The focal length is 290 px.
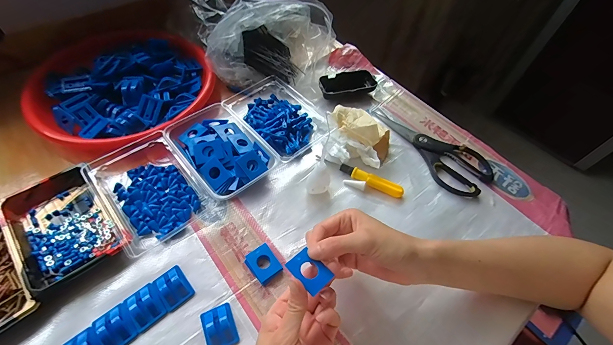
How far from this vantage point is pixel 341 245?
11.24 inches

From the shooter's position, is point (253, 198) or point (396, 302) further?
point (253, 198)

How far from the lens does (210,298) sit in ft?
1.143

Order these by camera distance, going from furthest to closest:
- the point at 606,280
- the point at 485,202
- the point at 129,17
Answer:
the point at 129,17
the point at 485,202
the point at 606,280

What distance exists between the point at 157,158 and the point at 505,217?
0.549m

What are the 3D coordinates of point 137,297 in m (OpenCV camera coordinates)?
(-0.199, 0.147, 0.338)

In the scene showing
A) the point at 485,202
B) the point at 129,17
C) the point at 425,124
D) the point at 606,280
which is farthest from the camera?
the point at 129,17

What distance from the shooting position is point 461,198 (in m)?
0.449

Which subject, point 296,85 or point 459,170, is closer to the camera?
point 459,170

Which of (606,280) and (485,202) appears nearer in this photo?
(606,280)

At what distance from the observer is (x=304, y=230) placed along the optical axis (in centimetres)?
40.7

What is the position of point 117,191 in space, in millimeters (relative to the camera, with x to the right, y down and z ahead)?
(-274, 27, 419)

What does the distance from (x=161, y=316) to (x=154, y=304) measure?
0.016m

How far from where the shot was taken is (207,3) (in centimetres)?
54.2

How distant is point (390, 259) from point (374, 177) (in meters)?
0.175

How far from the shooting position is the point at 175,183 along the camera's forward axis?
0.429 meters

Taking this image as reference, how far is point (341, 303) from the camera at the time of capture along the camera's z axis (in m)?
0.345

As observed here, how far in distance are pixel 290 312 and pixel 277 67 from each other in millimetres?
443

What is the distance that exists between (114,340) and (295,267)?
0.713 feet

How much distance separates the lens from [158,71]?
52.1 centimetres

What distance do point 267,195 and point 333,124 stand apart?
161mm

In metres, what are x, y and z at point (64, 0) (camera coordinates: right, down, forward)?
(-0.471, -0.335, 0.560)

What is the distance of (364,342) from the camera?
0.328 m
